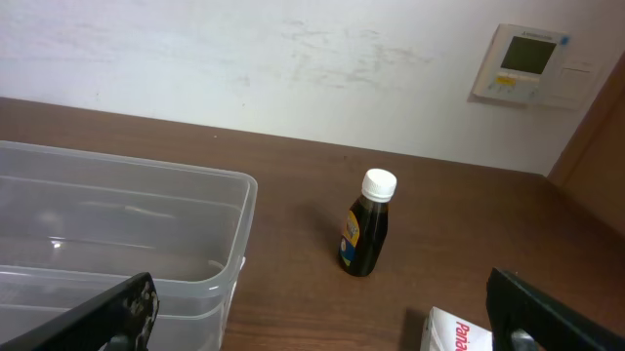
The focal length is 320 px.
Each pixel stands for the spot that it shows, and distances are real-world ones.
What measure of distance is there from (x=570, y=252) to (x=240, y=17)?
0.629 meters

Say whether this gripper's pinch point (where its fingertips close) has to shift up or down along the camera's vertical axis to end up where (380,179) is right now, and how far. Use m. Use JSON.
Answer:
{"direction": "up", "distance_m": 0.030}

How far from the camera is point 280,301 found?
292mm

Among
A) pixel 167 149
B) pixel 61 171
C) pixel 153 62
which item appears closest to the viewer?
pixel 61 171

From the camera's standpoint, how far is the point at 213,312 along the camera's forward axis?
0.640ft

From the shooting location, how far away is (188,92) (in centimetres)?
58.9

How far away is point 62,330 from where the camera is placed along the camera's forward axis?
6.1 cm

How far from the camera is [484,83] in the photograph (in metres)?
0.601

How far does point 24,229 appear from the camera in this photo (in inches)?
11.84

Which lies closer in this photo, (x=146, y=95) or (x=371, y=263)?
(x=371, y=263)

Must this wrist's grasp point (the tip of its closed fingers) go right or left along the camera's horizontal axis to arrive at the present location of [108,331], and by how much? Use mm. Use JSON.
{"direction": "left", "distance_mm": 45}

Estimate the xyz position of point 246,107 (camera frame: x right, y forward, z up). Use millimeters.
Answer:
(-121, 608, 128)

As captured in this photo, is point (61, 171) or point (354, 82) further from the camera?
point (354, 82)

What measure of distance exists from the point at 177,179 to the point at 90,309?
22.4 cm

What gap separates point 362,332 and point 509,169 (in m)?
0.601

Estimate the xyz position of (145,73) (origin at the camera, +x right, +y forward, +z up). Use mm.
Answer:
(-298, 569, 182)

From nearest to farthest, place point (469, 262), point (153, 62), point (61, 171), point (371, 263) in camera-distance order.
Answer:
point (61, 171)
point (371, 263)
point (469, 262)
point (153, 62)

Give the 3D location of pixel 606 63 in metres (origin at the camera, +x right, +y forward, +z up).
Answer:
(0.563, 0.596, 0.210)

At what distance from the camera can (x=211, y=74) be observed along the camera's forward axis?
0.575 meters

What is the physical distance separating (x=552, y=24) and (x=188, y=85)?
663 mm

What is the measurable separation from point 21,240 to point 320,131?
1.558 ft

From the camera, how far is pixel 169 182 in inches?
11.03

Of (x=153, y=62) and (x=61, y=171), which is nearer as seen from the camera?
(x=61, y=171)

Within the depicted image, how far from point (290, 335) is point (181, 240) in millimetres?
139

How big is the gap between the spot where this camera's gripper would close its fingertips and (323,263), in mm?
257

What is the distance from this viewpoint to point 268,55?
56.3 centimetres

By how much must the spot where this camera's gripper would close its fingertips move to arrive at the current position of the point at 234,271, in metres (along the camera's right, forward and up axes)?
(-0.045, 0.097, -0.024)
